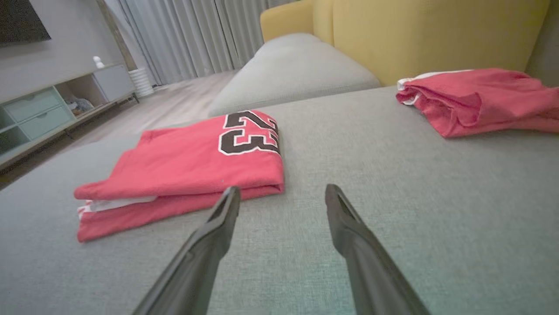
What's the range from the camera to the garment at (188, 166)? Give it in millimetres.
approximately 223 millimetres
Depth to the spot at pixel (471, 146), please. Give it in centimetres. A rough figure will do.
approximately 21 centimetres
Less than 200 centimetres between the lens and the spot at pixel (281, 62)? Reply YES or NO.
YES
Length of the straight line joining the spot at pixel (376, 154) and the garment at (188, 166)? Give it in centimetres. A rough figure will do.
approximately 20 centimetres
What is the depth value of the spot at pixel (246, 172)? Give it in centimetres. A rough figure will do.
approximately 21 centimetres
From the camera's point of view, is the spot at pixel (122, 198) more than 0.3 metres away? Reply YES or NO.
NO
